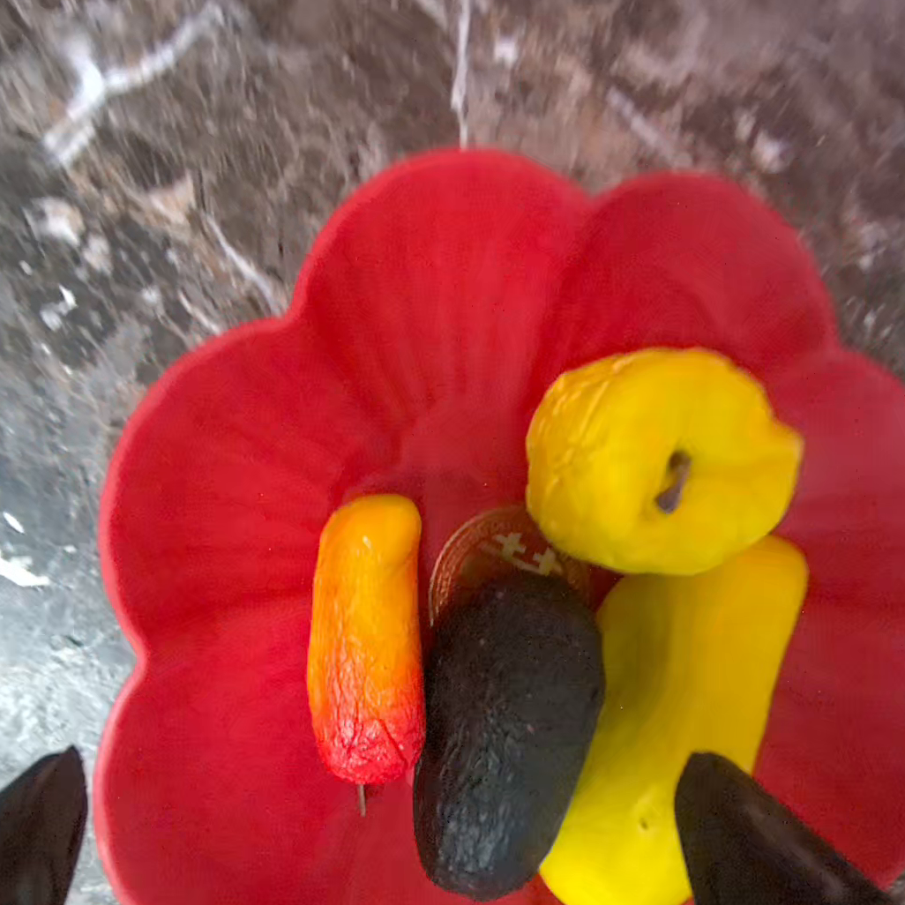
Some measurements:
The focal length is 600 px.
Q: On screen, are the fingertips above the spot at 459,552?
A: Nope.
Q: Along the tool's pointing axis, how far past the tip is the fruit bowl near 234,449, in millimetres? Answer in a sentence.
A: The gripper's remaining advance to be level with the fruit bowl near 234,449 is 83 mm.
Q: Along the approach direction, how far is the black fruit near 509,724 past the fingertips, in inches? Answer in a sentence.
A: Along the gripper's pointing direction, the black fruit near 509,724 lies ahead of the fingertips by 2.0 in.
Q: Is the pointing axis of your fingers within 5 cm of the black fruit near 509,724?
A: nope
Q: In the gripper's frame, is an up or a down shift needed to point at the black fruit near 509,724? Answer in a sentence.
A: In gripper coordinates, pointing straight at the black fruit near 509,724 requires the gripper to move down.
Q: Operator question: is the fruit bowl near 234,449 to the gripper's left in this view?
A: yep
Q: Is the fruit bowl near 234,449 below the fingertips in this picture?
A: Nope.
